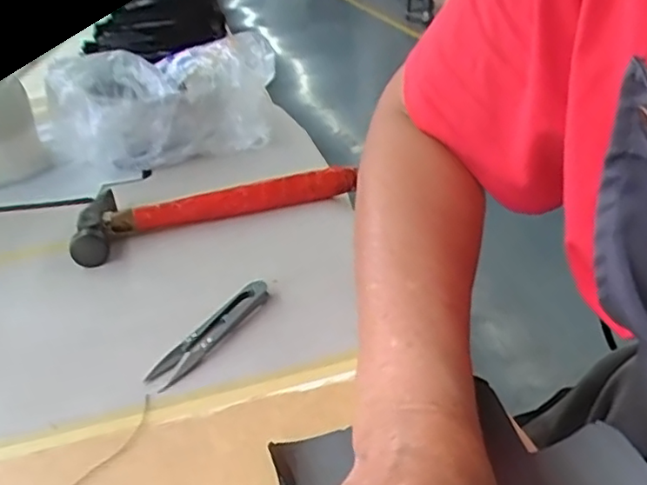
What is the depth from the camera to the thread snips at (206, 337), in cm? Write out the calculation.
Edges: (146, 390), (267, 286)
Real span across the line of sight: about 10.2 cm
Apparent span = sqrt((267 - 146)^2 + (390 - 286)^2) = 160 px
Focal length: about 620 px
Depth = focal length * real span / apparent span = 620 * 10.2 / 160 = 39.5 cm
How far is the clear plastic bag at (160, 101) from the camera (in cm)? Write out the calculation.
Edges: (48, 107), (275, 75)
Real span across the line of sight: about 25.0 cm
Apparent span = sqrt((275 - 48)^2 + (107 - 75)^2) = 229 px
Depth = focal length * real span / apparent span = 620 * 25.0 / 229 = 67.7 cm
